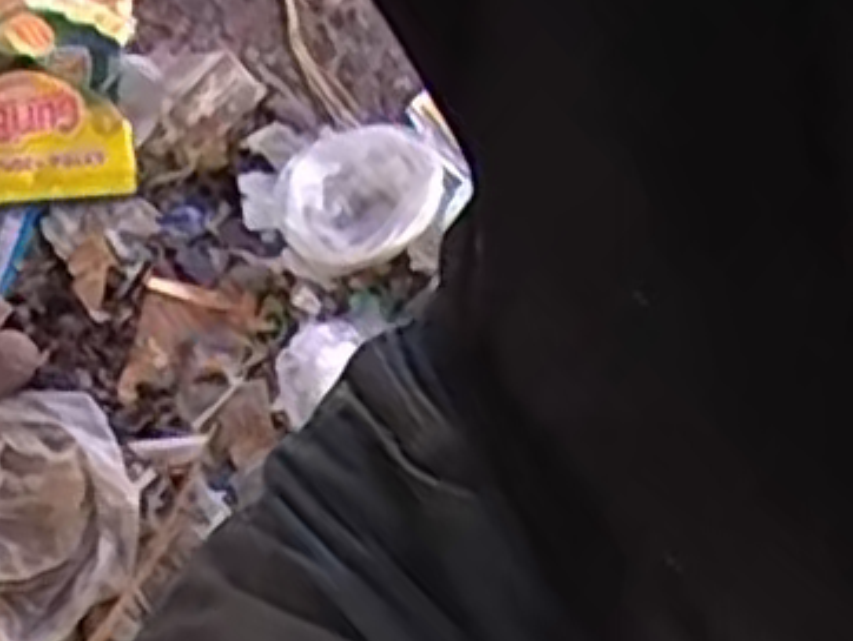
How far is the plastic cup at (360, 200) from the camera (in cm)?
91.2
